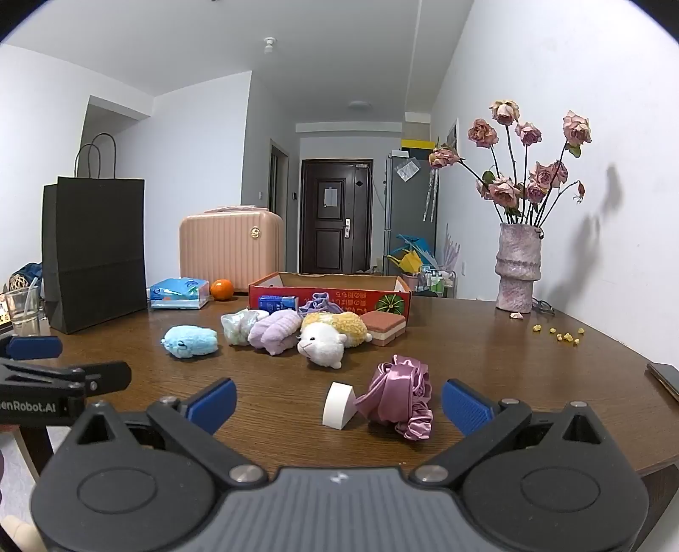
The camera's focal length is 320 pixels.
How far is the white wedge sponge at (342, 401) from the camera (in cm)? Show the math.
Real size ≈ 4.5 cm
Edges: (334, 429), (347, 384)
Apparent size = √((347 − 334)² + (429 − 384)²) = 47 px
Distance from the camera = focal length × real size / apparent size = 320 × 4.5 / 47 = 30.6 cm
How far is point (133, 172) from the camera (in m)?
2.969
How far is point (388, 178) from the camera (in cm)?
319.8
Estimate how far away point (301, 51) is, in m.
2.255
